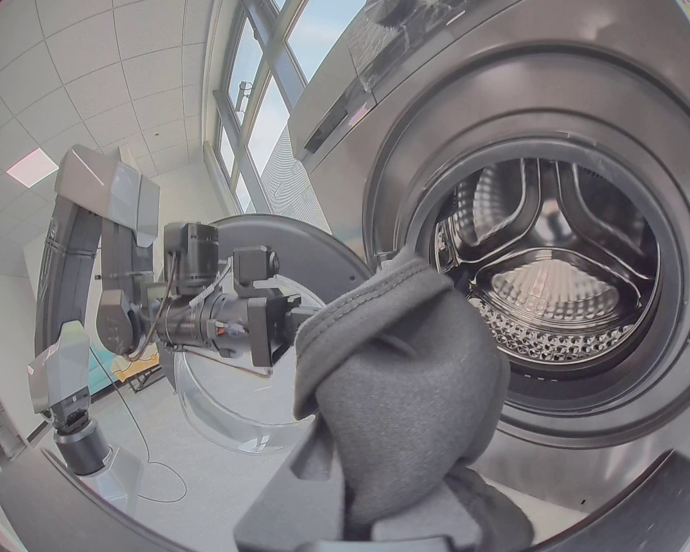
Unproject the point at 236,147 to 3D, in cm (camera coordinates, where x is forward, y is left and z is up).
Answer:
(244.9, 135.2, 159.4)

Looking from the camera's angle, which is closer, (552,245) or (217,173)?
(552,245)

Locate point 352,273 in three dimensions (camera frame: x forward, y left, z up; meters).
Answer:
(0.330, -0.011, 0.004)

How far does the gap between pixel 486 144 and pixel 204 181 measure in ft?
15.131

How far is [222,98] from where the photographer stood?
225.2cm

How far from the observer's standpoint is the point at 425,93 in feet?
0.564

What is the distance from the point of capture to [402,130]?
220 mm

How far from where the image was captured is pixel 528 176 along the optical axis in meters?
0.340

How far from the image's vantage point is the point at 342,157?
0.302m

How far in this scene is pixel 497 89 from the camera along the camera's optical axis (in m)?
0.130

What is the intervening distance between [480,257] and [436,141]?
0.400 meters

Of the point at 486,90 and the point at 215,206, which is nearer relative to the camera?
the point at 486,90

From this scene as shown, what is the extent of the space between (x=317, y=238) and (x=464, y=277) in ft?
1.348

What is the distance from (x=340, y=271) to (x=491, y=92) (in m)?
0.274

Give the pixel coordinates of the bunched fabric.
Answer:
(401,384)

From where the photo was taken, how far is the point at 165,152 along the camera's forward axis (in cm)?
280.5

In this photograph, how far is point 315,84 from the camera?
0.271m

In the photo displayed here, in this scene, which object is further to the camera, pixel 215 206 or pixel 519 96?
pixel 215 206
